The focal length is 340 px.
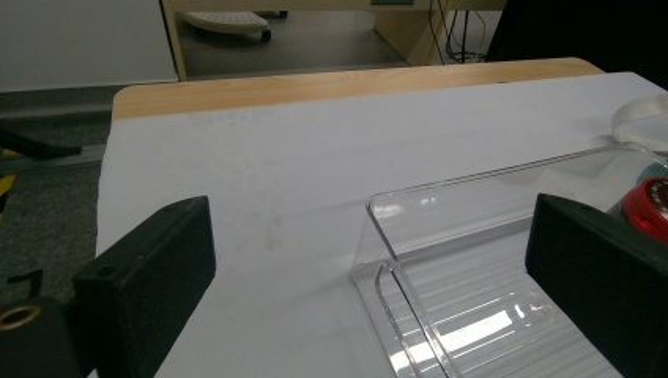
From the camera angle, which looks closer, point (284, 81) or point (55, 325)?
point (55, 325)

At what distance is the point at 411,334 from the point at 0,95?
1.586 m

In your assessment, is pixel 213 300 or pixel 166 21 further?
pixel 166 21

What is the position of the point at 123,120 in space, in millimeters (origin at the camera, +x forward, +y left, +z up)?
(339, 210, 68)

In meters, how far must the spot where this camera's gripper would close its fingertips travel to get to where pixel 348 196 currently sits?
0.192

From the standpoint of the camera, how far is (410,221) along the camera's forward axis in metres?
0.292

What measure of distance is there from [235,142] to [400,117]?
192mm

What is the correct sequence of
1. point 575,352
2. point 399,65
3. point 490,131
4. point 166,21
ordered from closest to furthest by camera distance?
point 575,352
point 490,131
point 166,21
point 399,65

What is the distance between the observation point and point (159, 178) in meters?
0.293

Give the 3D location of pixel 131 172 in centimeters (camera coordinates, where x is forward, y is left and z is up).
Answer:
(29.4, 17.6, 1.4)

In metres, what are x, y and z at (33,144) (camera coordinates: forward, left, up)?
(1.045, 0.927, 0.138)

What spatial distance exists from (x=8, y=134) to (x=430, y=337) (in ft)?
4.381

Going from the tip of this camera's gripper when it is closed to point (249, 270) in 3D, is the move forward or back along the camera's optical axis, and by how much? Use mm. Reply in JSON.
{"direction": "forward", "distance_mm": 132}

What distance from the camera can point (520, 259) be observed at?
11.01 inches

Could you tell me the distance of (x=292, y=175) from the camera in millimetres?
315

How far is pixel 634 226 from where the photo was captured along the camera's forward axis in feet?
0.757

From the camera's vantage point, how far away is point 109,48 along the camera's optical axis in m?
1.180

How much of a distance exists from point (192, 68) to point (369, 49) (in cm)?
93.1

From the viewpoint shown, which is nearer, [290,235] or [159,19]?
[290,235]

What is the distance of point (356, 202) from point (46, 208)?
1075 mm

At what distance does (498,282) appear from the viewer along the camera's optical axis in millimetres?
262

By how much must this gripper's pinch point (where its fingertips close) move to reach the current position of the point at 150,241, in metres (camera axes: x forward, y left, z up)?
(-0.045, 0.047, -0.003)

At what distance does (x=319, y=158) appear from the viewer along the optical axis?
1.103 ft

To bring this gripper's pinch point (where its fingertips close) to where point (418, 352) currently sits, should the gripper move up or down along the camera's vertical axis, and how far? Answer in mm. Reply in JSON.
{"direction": "down", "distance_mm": 98}

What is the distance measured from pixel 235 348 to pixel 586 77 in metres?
0.645

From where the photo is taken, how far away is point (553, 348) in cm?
23.1

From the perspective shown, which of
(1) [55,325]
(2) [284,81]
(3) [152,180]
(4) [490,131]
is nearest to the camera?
(1) [55,325]
